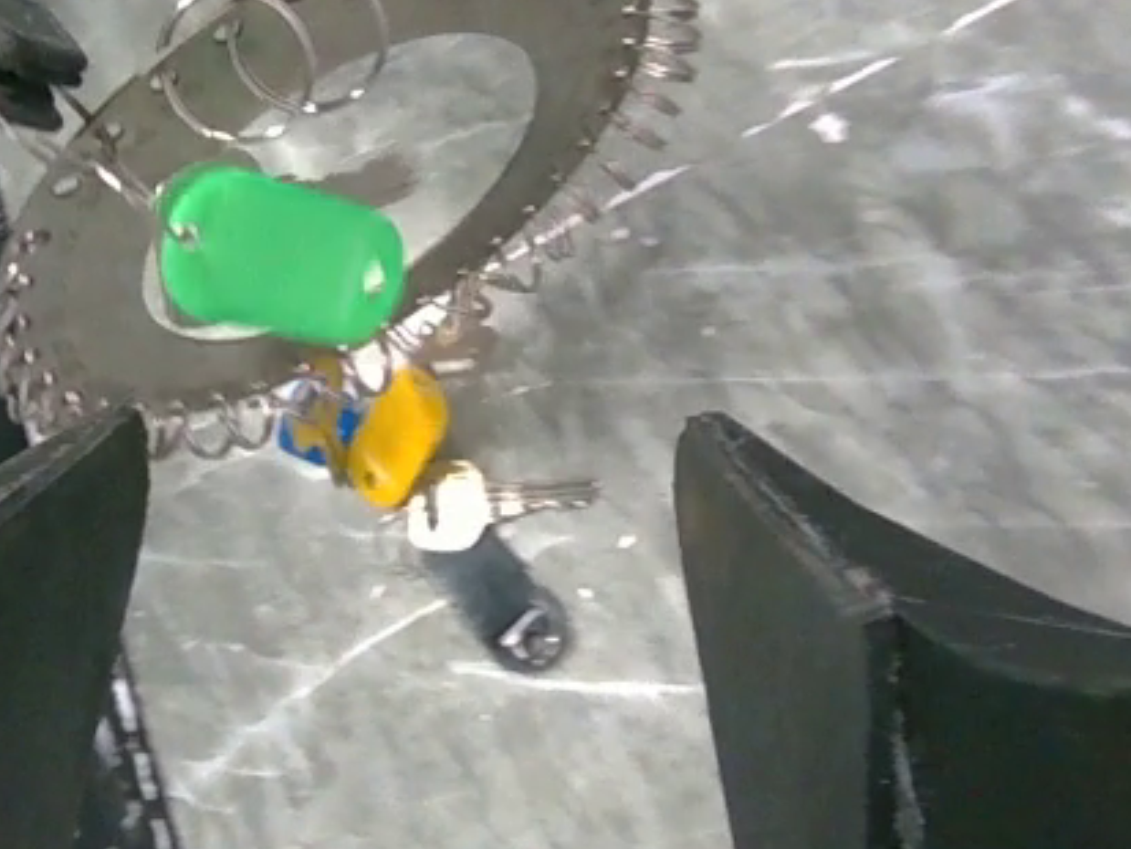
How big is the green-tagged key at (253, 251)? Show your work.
Real size ≈ 3.6 cm
Edge pixels: (166, 233), (405, 282)
Size in pixels = √((405 - 166)² + (282 - 233)²) = 244 px
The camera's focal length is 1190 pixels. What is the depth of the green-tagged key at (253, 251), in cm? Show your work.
Distance = focal length × real size / size in pixels = 1190 × 3.6 / 244 = 17.6 cm
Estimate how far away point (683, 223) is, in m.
0.316
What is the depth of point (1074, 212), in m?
0.279
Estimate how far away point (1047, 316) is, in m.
0.278
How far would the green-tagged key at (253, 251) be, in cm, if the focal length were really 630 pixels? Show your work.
Distance = focal length × real size / size in pixels = 630 × 3.6 / 244 = 9.3 cm
